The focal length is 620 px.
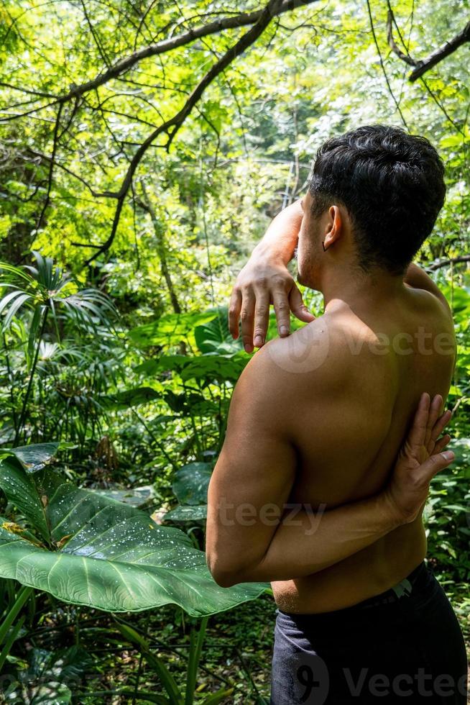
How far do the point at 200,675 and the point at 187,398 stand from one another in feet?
4.33

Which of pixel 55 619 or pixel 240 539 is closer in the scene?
pixel 240 539

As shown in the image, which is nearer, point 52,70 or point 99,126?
point 52,70

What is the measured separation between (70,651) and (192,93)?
2448 mm

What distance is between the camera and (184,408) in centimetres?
324

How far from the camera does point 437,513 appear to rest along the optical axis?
299 cm

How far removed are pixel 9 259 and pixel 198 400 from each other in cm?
639

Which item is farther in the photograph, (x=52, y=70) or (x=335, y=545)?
(x=52, y=70)

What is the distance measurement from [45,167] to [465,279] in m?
3.57

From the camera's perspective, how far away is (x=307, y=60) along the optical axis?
920 cm

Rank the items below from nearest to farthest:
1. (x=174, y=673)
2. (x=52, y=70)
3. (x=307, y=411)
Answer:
(x=307, y=411) → (x=174, y=673) → (x=52, y=70)

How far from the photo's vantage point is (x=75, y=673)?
6.07 feet

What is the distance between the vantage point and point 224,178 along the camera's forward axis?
1079 cm

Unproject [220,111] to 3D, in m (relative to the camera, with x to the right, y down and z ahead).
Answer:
(-0.11, -1.75, 4.51)

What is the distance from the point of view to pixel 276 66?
7676 mm

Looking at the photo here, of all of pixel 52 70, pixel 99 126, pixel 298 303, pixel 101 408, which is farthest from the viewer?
pixel 99 126

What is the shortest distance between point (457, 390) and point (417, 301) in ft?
6.50

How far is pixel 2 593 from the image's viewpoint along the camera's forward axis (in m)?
1.98

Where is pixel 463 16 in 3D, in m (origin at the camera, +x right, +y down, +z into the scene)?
(3.37, -4.96, 9.20)

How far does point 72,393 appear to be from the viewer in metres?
3.61

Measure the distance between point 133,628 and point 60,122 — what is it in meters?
3.39

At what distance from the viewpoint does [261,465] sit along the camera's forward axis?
0.84m

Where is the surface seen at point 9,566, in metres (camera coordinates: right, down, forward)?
(-0.41, 0.39, 1.13)
